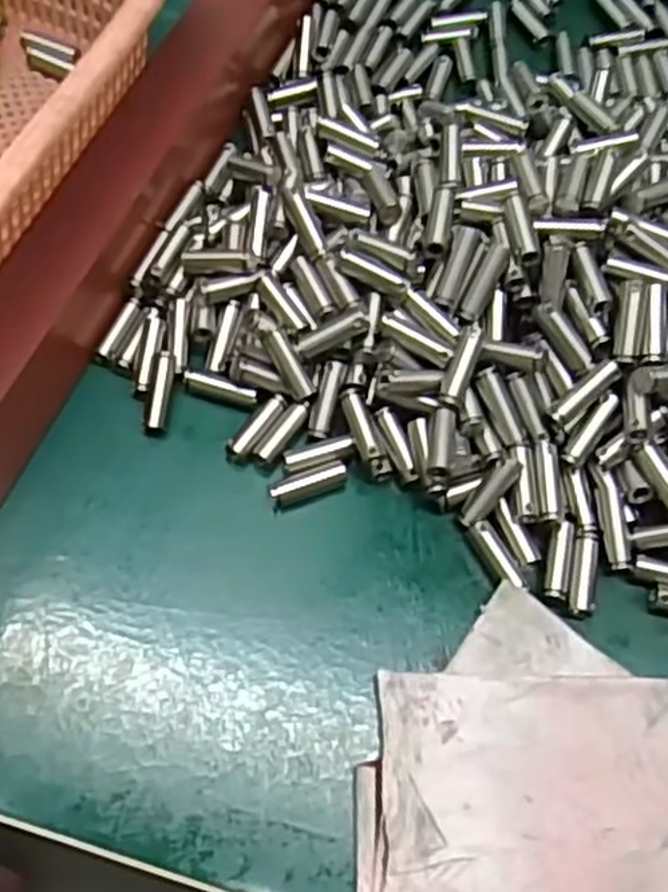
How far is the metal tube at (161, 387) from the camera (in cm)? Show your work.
Endpoints: (167, 350), (152, 434)
Real span: about 2.8 cm
Span in the image = sqrt((167 - 152)^2 + (434 - 350)^2) = 85 px
Focal length: about 870 px
Distance from the camera = focal length * real span / span in the image = 870 * 2.8 / 85 = 28.7 cm
